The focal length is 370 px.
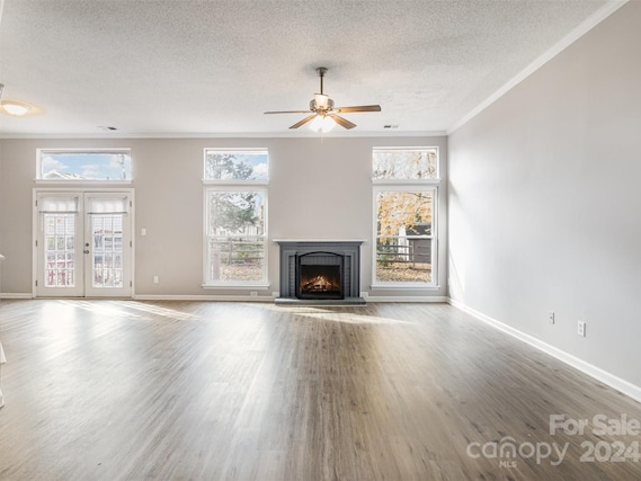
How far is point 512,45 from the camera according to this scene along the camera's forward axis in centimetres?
365

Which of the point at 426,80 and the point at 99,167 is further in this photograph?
the point at 99,167

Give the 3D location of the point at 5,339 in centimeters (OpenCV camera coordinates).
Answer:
(-347, 109, 392)

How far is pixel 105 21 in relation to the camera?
313cm

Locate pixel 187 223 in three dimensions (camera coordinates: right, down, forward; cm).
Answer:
(-244, -31, 667)

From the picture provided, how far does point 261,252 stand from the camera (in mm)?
6718

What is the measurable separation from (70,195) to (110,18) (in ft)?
15.3

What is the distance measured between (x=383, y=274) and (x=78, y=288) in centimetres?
562

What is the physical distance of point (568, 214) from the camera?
354 centimetres

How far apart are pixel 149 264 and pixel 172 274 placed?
48 centimetres

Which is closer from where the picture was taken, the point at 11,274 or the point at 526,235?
the point at 526,235

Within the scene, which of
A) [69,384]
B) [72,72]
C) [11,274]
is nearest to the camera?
[69,384]

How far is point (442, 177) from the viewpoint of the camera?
22.0ft

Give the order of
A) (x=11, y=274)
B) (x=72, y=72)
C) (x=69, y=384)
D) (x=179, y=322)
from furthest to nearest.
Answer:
(x=11, y=274) → (x=179, y=322) → (x=72, y=72) → (x=69, y=384)

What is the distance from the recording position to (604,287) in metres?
3.11

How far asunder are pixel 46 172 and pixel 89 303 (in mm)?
2676

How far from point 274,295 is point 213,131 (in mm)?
3132

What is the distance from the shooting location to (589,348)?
129 inches

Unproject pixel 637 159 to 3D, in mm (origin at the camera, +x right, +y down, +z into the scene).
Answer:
(2319, -595, 2813)

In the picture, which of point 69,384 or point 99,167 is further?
point 99,167

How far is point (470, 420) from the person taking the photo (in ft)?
7.68

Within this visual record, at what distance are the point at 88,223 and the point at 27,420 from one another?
17.4 feet

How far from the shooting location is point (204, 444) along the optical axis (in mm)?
1998
